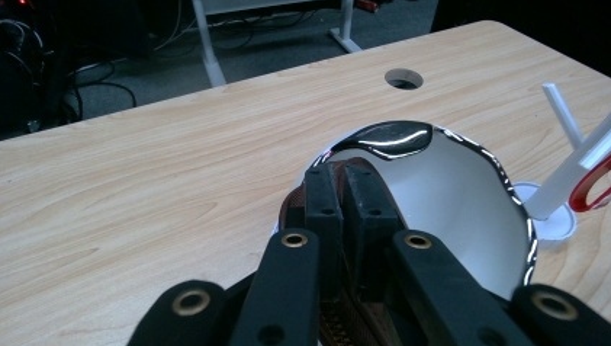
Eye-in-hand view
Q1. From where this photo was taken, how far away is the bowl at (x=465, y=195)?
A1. 20.1 centimeters

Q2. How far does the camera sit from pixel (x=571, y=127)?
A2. 20.9 centimeters

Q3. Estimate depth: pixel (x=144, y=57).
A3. 140.1 centimeters

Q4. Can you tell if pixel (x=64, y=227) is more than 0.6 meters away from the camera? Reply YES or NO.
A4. NO

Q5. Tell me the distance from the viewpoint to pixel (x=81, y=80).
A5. 160.4 centimeters

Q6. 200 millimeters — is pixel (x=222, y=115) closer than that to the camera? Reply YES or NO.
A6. NO

